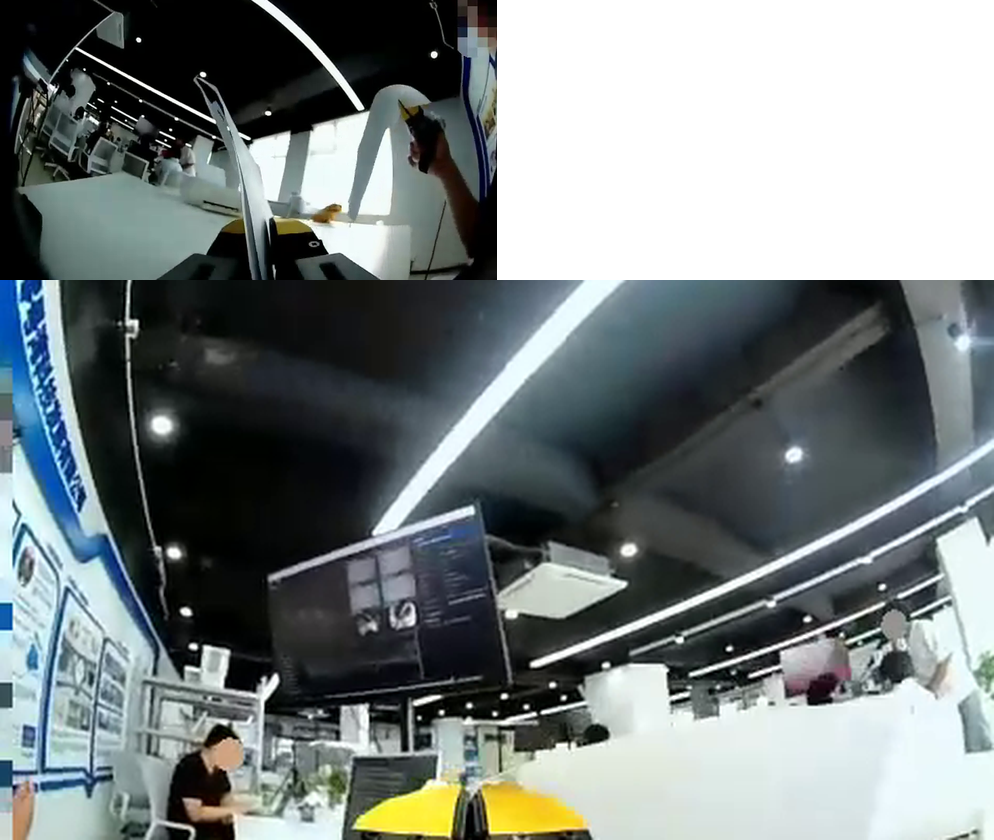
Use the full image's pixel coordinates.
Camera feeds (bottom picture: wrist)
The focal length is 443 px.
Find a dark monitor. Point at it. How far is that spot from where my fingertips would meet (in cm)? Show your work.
Where the fingertips would meet: pixel (504, 765), depth: about 12.8 cm
Dark monitor: pixel (390, 603), depth: about 90.1 cm
Forward = object depth - fingertip depth = 90.1 - 12.8 = 77.3 cm
Right of the fingertips: about -17.1 cm
Down from the fingertips: about -1.7 cm
Straight-line distance = sqrt(forward^2 + right^2 + down^2) = sqrt(77.3^2 + (-17.1)^2 + (-1.7)^2) = 79.2 cm
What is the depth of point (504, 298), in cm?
181.3
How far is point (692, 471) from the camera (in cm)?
283.2
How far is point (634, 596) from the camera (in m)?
4.511
